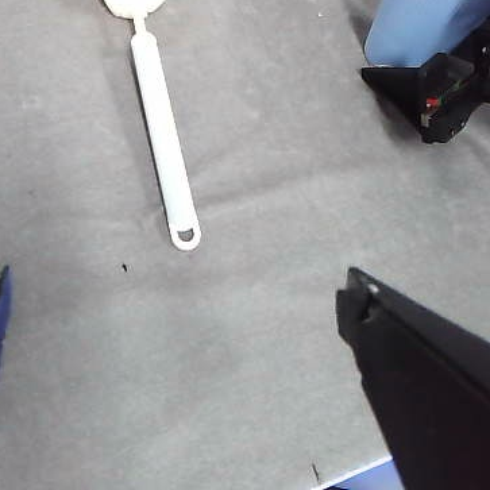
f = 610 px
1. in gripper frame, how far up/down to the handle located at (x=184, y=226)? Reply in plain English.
It's 0.100 m down in the gripper's frame.
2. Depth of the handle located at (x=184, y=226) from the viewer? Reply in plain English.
I'd say 0.390 m.
